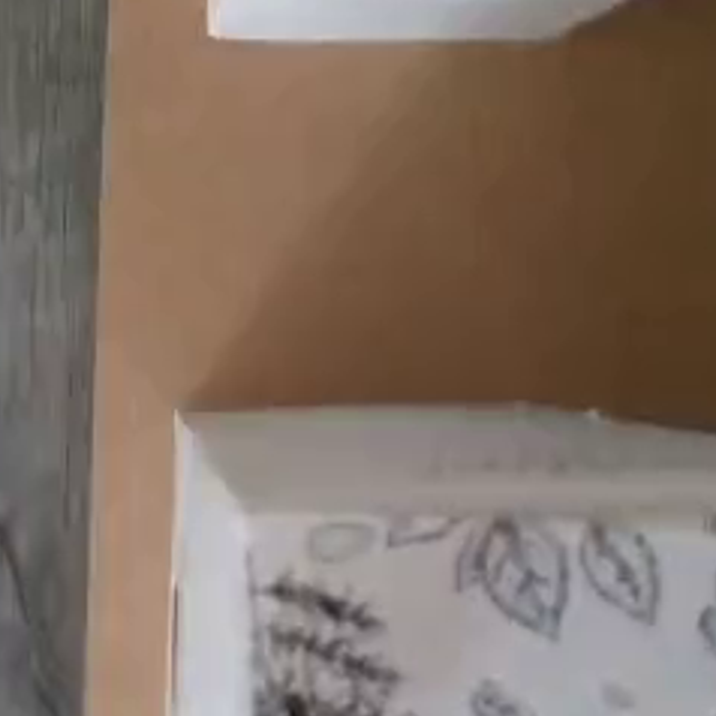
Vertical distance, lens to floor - 40.6 cm
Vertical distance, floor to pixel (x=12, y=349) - 0.0 cm
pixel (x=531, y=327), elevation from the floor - 7.6 cm
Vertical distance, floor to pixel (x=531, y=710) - 26.0 cm
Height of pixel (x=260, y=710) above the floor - 25.6 cm
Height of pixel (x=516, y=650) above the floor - 26.0 cm
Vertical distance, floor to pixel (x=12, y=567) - 0.0 cm
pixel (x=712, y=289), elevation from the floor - 7.9 cm
